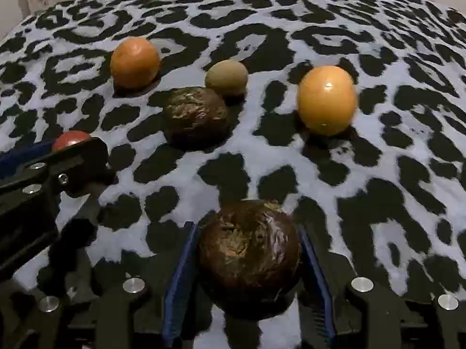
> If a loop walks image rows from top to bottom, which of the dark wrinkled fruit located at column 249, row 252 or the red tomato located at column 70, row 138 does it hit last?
the dark wrinkled fruit
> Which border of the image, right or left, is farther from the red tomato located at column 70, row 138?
right
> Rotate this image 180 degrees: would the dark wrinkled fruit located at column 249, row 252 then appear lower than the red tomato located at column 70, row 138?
no
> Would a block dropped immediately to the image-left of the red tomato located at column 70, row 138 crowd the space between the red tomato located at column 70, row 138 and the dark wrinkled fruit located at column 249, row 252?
no
